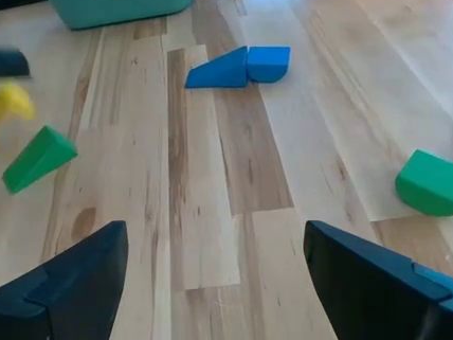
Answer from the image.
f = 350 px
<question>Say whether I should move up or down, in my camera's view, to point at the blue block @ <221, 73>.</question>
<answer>Up</answer>
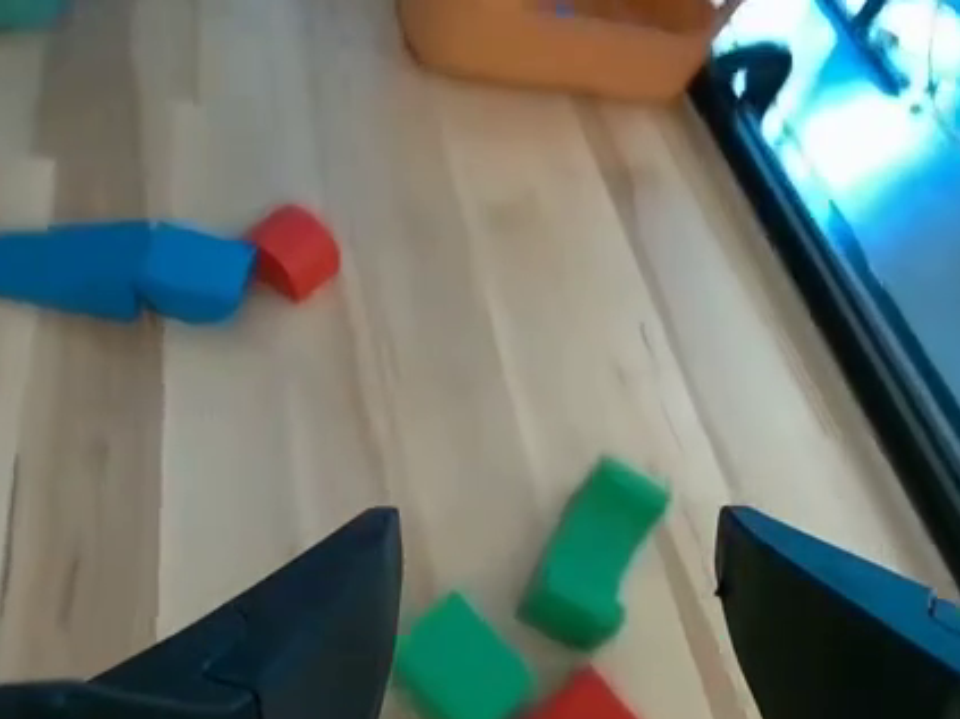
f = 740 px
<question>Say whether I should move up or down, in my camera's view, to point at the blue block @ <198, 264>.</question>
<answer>Up</answer>
